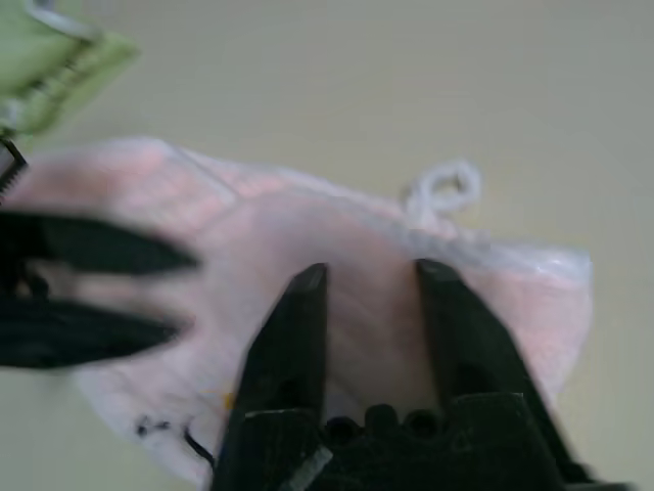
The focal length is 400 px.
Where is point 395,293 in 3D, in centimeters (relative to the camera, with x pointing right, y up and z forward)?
(2.6, -1.6, 14.0)

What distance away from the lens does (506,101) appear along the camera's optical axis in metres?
0.20

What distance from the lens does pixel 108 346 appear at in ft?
0.43

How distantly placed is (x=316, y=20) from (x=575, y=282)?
232 millimetres

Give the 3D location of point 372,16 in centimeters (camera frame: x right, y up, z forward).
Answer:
(3.3, 15.0, 26.2)

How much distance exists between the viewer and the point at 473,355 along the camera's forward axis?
84 mm

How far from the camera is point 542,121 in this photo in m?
0.18

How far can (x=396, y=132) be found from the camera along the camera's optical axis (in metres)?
0.20

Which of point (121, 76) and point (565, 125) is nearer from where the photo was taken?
point (565, 125)

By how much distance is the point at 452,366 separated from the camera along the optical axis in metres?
0.09

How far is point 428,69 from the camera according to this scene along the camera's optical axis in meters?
0.22

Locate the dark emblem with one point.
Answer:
(195, 444)

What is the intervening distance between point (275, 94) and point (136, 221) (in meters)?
0.11

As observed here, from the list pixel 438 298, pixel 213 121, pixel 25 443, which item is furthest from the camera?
pixel 213 121

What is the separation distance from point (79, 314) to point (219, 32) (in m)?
0.24

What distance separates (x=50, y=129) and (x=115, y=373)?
0.20 m

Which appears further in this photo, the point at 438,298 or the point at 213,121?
the point at 213,121

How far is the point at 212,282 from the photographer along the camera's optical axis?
0.552 feet
